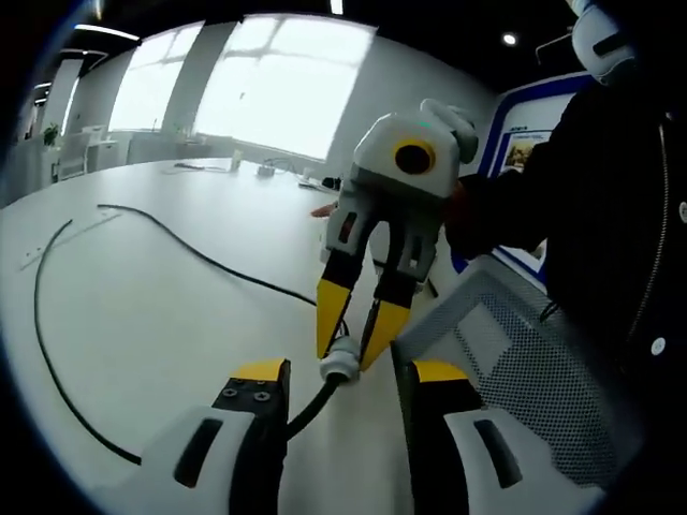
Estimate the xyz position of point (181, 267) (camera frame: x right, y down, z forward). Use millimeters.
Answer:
(-234, 11, 260)

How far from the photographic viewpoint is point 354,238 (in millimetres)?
156

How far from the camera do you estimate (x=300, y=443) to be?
129 mm

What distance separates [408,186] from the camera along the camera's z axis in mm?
154

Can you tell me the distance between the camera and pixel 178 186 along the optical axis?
575 mm

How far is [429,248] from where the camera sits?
162 millimetres

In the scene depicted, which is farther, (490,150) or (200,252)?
(490,150)

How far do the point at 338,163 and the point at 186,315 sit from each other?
7.420 ft

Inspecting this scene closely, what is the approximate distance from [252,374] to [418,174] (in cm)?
15.2

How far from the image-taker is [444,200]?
0.155 metres

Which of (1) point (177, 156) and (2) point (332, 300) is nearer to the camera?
(2) point (332, 300)

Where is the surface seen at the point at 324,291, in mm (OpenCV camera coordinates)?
(-14, 19, 138)

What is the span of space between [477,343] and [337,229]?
189mm

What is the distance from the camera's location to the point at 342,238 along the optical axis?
0.157m

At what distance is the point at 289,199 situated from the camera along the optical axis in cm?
83.9

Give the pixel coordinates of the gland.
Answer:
(338, 364)

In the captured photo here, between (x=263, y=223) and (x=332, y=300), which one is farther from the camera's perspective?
(x=263, y=223)

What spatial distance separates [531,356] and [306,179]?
168.7 cm
